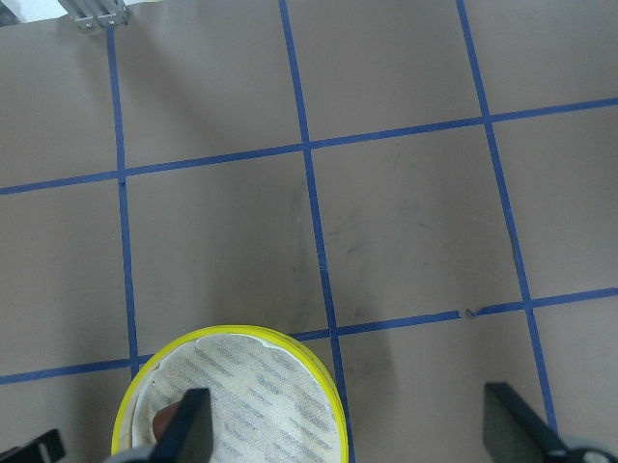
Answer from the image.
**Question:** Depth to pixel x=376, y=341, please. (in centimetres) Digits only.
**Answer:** 53.8

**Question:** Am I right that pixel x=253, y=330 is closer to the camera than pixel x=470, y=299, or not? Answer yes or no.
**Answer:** Yes

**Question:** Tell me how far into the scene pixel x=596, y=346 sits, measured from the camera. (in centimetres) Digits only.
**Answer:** 52.9

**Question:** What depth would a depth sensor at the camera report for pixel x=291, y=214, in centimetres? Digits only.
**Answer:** 56.5

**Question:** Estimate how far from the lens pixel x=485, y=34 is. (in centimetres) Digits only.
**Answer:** 59.6

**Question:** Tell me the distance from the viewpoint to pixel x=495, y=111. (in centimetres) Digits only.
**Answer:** 57.9

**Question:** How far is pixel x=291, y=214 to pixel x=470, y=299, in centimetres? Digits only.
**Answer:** 24.4

